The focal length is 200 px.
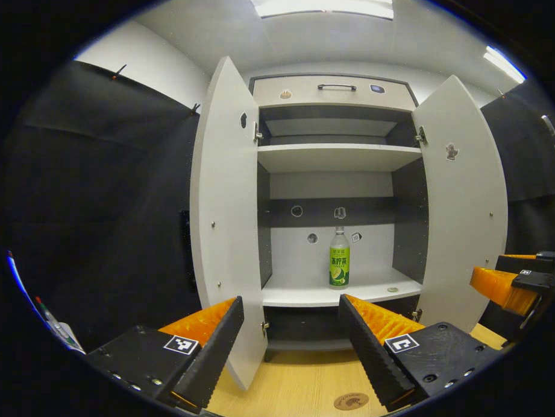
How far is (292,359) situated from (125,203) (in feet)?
3.12

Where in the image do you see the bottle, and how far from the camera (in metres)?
[339, 257], 0.498 metres

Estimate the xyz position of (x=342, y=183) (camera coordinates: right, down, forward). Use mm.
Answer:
(234, -105, 663)

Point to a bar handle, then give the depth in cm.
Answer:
(336,87), 44.1 cm

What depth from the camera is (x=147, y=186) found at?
0.75m

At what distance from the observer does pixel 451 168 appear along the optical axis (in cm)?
27.7

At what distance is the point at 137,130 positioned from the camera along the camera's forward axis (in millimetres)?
648

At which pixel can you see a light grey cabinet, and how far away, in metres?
(337,157), 0.509 metres

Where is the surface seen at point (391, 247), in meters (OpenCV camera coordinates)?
(0.434, 0.166, 0.631)

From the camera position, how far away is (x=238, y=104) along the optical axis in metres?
0.32

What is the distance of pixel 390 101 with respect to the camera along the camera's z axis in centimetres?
41.0

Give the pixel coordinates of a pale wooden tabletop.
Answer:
[298, 380]

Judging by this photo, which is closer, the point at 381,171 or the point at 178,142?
the point at 381,171

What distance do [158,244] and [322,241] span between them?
0.74 m

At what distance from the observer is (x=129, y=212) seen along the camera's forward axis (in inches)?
25.69

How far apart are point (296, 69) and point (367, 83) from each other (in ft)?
5.08

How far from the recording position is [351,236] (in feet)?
2.14

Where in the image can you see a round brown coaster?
[351,401]

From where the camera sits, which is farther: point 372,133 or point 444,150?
point 372,133

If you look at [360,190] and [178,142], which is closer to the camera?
[360,190]

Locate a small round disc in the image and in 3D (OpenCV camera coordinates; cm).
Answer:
(391, 289), at (32.4, 26.2, 43.5)

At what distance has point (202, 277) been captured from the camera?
0.665 ft

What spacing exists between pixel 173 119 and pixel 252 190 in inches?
34.25
